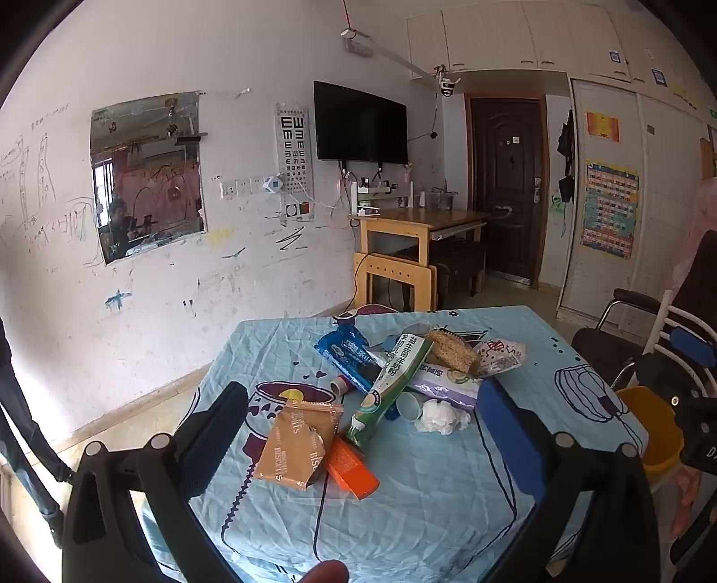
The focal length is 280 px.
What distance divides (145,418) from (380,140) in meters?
2.406

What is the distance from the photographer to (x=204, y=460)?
6.3 cm

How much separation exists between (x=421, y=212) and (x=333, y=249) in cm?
72.9

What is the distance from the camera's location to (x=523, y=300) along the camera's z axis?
2.227 m

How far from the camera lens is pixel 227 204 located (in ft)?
4.140

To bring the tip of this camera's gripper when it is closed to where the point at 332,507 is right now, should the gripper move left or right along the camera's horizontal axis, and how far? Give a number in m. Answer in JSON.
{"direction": "left", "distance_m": 0.023}

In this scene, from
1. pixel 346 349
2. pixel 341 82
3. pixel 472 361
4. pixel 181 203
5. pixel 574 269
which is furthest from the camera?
pixel 574 269

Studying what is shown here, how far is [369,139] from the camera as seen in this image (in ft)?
5.682

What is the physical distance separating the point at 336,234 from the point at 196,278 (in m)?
0.990

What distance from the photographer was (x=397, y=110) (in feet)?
5.987

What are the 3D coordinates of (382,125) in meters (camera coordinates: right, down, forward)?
(0.171, -1.370, 1.774)

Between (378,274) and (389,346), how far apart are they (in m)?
1.617

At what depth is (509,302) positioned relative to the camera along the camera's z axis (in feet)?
7.163

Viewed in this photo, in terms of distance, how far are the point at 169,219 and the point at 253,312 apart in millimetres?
746

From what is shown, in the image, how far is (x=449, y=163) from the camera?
8.612 ft

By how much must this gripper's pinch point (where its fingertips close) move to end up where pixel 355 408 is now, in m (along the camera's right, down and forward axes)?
(-0.005, 0.081, 0.166)

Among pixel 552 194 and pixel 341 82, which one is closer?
pixel 341 82

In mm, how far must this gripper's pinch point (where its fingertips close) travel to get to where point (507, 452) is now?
77

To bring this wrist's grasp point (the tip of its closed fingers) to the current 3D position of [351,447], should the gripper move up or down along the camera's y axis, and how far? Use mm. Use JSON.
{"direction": "down", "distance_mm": 97}

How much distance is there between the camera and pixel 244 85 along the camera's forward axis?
1048 mm

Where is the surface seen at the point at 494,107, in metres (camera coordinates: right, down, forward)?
(1.390, -2.038, 2.040)

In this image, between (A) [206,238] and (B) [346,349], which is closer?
(B) [346,349]

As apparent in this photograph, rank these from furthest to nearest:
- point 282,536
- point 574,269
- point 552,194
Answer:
point 552,194 > point 574,269 > point 282,536

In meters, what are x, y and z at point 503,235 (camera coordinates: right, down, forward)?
(1.522, -0.747, 2.590)

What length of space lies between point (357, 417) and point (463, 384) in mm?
113

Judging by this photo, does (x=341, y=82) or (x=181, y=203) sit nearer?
(x=181, y=203)

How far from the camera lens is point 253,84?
107.8 centimetres
